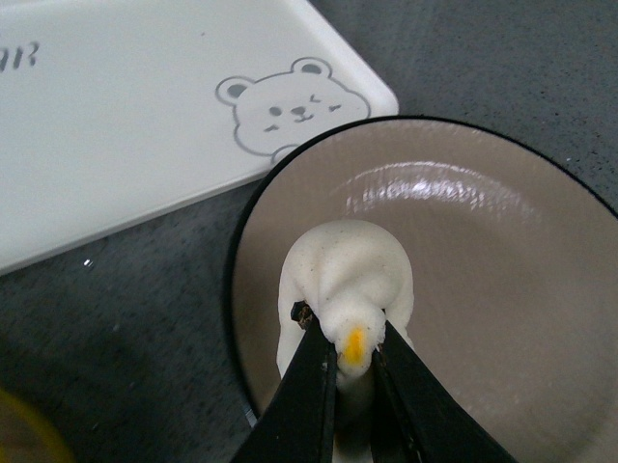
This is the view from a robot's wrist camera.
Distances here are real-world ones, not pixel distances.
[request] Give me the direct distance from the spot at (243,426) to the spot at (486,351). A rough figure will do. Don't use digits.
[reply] One hundred twenty-four millimetres.
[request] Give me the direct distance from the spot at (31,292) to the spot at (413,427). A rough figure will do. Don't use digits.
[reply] Two hundred fourteen millimetres.
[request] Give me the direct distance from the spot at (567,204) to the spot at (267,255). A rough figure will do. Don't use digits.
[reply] One hundred seventy-six millimetres.
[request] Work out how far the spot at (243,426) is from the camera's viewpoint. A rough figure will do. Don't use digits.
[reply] One hundred seventy-eight millimetres.
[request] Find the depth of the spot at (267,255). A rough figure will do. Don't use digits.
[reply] One hundred eighty-five millimetres.
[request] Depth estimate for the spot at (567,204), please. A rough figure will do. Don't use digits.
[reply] Two hundred twenty-three millimetres.
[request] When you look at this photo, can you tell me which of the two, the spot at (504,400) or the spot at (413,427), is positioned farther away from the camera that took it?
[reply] The spot at (504,400).
